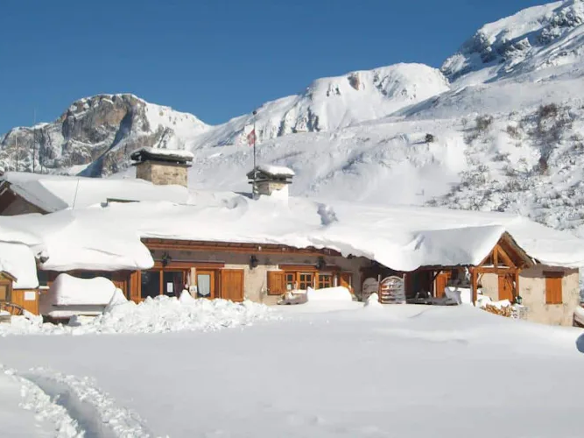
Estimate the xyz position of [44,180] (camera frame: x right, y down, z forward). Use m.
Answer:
(-6.50, -1.00, 19.54)

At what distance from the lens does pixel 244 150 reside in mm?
64695

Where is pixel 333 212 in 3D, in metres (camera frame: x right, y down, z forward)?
(1.21, -0.19, 21.84)

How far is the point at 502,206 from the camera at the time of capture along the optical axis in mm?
42635

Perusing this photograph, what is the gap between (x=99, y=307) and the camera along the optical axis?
16.0m

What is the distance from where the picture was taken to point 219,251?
60.6ft

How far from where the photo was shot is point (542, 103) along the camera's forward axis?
62.0 metres

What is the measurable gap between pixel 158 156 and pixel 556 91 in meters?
52.2

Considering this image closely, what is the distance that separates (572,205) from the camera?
40.5m

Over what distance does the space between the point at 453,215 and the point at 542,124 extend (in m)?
34.1

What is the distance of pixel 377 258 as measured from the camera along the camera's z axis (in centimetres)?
1954

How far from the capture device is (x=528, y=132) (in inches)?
2189

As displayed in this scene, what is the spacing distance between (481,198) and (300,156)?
61.0 feet

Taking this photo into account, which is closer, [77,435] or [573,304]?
[77,435]

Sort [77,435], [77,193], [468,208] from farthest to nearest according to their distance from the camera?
1. [468,208]
2. [77,193]
3. [77,435]

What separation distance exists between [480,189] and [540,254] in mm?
24362

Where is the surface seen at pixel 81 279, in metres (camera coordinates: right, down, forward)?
(-4.51, 1.31, 15.98)

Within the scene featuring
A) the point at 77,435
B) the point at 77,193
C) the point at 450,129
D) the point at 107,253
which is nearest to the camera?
the point at 77,435

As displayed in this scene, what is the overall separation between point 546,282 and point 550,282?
181mm

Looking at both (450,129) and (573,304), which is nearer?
(573,304)

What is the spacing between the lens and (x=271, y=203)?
21.8 m

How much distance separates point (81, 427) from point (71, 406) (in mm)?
660

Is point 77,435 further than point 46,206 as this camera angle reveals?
No
